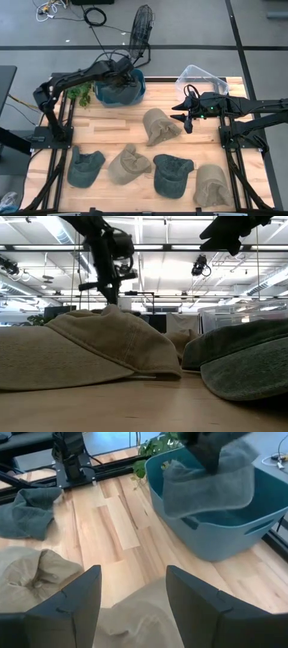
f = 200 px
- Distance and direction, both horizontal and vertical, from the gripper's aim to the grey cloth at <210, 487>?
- 126 millimetres right, 27 millimetres up
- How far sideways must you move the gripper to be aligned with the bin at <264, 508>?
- 287 millimetres right
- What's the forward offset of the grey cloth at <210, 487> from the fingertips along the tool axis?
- 204 millimetres
